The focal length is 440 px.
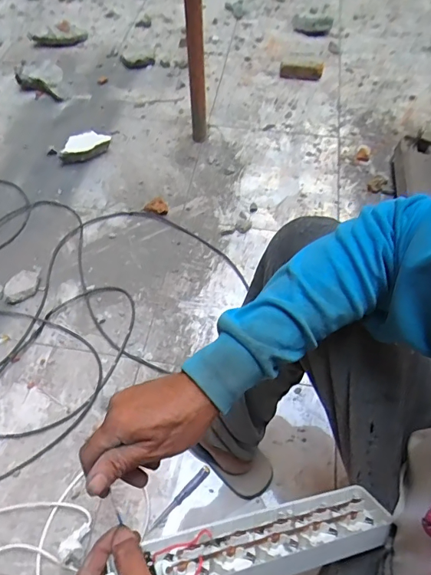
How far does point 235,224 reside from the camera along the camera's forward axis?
1100 millimetres

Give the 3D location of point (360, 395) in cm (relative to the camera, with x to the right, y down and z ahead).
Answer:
(15.7, 11.7, 47.2)

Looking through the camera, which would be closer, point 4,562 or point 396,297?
point 396,297

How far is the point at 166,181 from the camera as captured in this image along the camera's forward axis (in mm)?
1185

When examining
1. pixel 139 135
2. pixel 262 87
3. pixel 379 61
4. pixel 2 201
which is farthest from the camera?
pixel 379 61

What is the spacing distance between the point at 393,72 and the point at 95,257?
131.3cm

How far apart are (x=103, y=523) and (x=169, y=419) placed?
49.3 centimetres

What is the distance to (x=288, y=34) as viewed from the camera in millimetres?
1735

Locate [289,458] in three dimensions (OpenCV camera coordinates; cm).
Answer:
(13.4, 30.9, 78.7)

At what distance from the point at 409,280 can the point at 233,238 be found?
736 millimetres

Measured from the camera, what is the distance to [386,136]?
1.368 metres

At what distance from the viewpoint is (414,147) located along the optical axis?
3.878ft

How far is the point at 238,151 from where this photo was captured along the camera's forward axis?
4.226ft

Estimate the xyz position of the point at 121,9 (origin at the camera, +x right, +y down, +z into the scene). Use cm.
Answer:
(-39.6, -117.2, 183.8)

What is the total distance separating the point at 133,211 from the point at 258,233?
1.079ft

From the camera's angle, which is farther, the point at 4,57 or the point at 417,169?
the point at 4,57

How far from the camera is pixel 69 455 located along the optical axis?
2.588 ft

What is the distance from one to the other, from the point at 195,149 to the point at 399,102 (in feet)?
2.466

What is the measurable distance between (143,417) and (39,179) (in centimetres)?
104.7

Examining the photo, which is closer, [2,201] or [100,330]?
[100,330]

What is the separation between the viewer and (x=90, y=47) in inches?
63.09

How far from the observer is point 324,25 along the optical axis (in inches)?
74.56

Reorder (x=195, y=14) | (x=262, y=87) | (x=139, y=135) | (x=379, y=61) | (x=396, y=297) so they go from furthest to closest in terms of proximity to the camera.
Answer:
1. (x=379, y=61)
2. (x=262, y=87)
3. (x=139, y=135)
4. (x=195, y=14)
5. (x=396, y=297)
